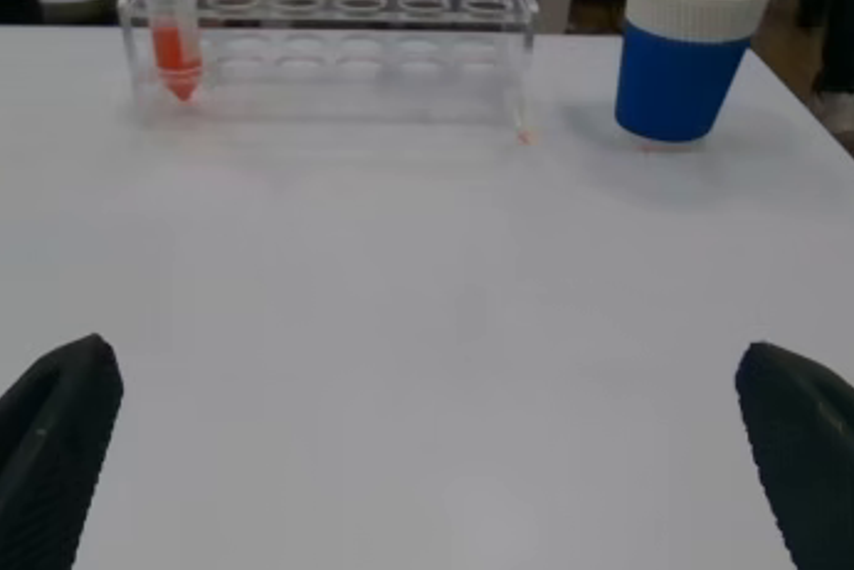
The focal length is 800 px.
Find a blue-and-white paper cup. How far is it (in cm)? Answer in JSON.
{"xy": [697, 11], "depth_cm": 41.6}
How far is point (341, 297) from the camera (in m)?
0.375
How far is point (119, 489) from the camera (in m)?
0.289
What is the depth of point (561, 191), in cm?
44.7
